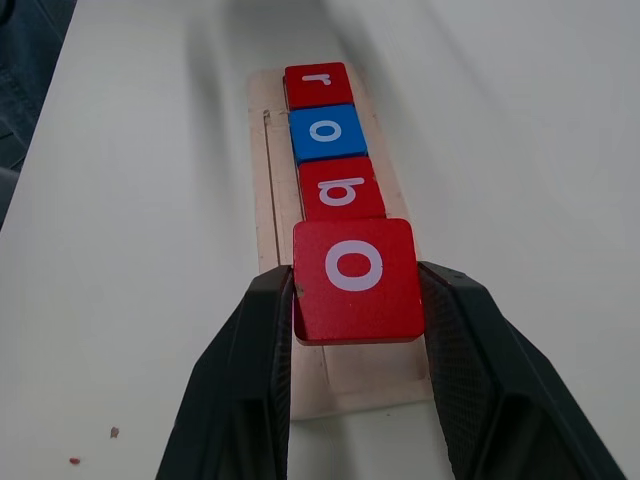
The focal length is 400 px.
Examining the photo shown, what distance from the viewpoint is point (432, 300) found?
8.9 centimetres

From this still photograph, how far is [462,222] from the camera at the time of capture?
166 mm

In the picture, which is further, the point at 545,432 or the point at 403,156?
the point at 403,156

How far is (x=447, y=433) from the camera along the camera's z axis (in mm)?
79

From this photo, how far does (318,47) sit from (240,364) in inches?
8.13

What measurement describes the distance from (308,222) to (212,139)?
10.5 cm

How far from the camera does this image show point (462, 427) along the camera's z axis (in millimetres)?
71

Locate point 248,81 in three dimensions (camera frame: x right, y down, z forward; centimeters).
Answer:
(-3.6, -8.5, 21.0)

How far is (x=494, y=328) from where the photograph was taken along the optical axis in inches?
2.70

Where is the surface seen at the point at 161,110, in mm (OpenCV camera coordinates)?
(-79, -66, 199)

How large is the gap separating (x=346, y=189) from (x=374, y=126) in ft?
0.149

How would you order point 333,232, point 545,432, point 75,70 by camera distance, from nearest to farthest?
point 545,432 < point 333,232 < point 75,70

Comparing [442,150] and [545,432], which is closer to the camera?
[545,432]

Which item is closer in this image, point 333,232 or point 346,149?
point 333,232

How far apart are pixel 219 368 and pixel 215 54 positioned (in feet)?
0.673

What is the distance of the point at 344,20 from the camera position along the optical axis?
0.780ft

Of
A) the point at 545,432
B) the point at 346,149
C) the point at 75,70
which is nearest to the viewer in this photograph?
the point at 545,432

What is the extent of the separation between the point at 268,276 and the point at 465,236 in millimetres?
101

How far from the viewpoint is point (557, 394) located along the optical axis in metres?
0.060

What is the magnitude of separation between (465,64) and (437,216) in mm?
105

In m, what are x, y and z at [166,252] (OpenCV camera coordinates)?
(-0.060, 0.005, 0.159)

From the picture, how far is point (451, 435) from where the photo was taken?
0.252 ft

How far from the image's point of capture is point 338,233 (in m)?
0.103
